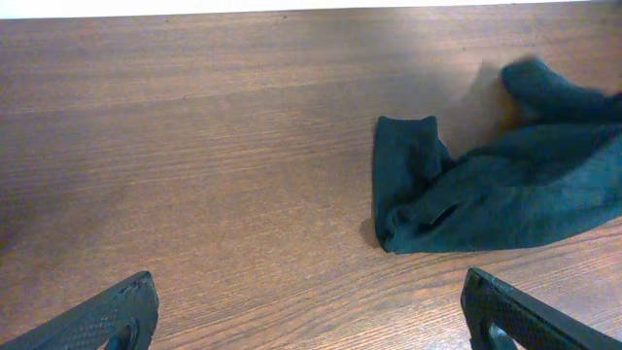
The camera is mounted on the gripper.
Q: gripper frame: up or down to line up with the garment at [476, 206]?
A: Down.
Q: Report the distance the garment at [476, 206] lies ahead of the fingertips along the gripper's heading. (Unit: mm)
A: 215 mm.
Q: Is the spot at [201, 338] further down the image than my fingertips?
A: Yes.
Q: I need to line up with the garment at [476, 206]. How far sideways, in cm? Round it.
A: Right 18 cm.
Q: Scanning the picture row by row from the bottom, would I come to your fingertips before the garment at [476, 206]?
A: Yes.
